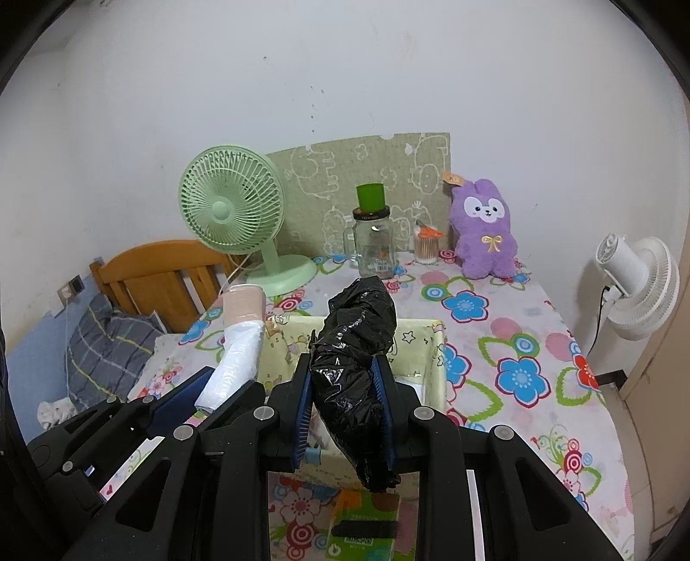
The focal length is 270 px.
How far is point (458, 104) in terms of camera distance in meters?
0.420

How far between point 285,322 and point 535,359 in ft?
1.103

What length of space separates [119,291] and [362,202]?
3.766 feet

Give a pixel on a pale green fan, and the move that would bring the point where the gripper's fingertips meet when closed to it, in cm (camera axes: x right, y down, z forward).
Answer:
(231, 212), offset (-19.0, -17.8, 27.8)

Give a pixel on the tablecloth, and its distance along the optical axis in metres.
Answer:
(509,341), 0.328 metres

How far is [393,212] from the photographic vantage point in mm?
592

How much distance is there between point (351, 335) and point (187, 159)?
748 mm

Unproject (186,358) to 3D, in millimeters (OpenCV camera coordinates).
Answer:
(-281, 112, 408)

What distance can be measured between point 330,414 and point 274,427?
28 mm

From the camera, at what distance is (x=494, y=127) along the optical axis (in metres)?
0.428

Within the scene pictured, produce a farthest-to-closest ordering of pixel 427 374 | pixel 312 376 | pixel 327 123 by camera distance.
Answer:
pixel 327 123 > pixel 427 374 > pixel 312 376

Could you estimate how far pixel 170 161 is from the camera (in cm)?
58.0

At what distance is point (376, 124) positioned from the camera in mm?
484

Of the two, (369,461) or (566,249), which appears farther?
(566,249)

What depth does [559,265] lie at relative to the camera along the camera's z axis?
556 mm

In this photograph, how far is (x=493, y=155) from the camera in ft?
1.522

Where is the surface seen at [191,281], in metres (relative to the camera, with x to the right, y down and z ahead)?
(-0.513, -0.048, 0.792)

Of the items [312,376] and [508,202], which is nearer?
[312,376]

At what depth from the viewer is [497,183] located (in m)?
0.498

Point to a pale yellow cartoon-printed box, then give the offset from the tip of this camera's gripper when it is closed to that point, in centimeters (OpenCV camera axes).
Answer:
[434,366], offset (7.8, 2.5, 8.5)
